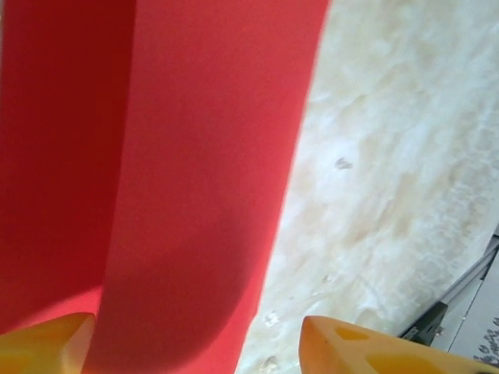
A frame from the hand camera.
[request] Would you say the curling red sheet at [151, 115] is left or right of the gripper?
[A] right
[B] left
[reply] B
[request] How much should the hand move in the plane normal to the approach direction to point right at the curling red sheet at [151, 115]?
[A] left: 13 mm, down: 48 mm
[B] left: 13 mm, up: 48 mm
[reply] B
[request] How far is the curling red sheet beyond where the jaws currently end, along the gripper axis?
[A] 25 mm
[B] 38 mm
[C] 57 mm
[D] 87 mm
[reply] A
